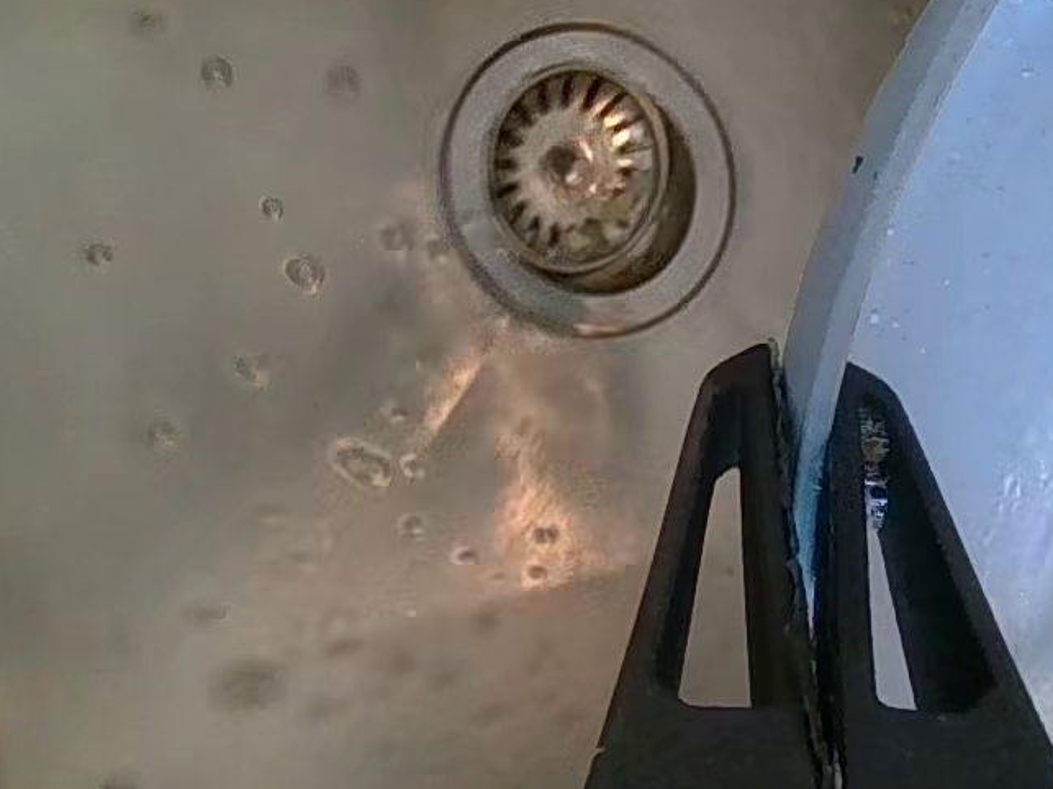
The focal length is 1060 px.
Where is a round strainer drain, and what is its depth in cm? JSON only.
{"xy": [587, 148], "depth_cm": 37.9}
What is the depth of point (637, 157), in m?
0.39
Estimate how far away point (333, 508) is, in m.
0.36
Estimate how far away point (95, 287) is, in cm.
31.7
